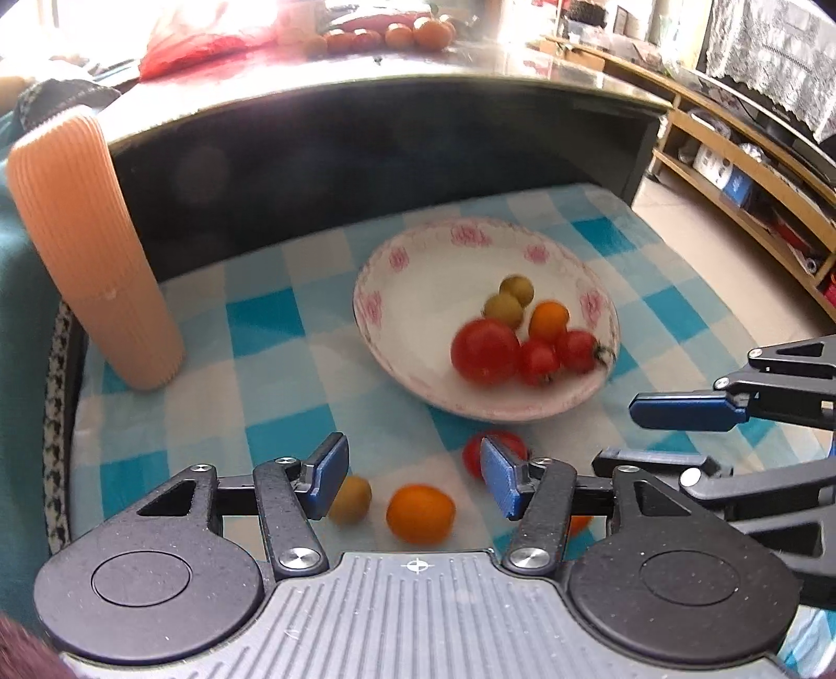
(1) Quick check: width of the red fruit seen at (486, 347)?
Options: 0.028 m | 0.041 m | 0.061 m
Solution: 0.041 m
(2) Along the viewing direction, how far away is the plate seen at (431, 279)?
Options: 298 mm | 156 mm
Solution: 298 mm
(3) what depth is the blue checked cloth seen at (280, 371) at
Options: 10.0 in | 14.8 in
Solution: 10.0 in
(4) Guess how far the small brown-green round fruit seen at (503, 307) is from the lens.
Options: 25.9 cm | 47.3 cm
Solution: 25.9 cm
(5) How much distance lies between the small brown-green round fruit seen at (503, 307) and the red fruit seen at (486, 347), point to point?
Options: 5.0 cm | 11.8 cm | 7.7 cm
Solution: 5.0 cm
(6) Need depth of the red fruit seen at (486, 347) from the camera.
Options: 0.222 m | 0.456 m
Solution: 0.222 m
